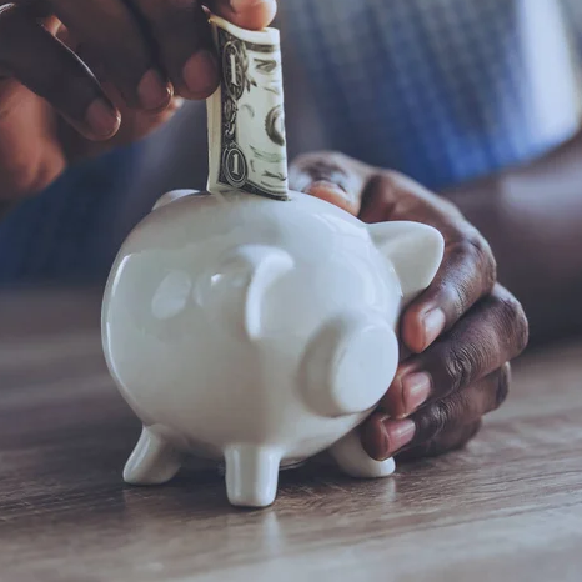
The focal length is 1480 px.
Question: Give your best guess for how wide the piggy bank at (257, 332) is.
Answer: Approximately 12.1 cm.

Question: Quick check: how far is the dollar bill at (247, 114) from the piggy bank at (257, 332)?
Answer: Approximately 8.6 cm.

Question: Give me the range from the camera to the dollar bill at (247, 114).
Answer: Approximately 55.6 cm.

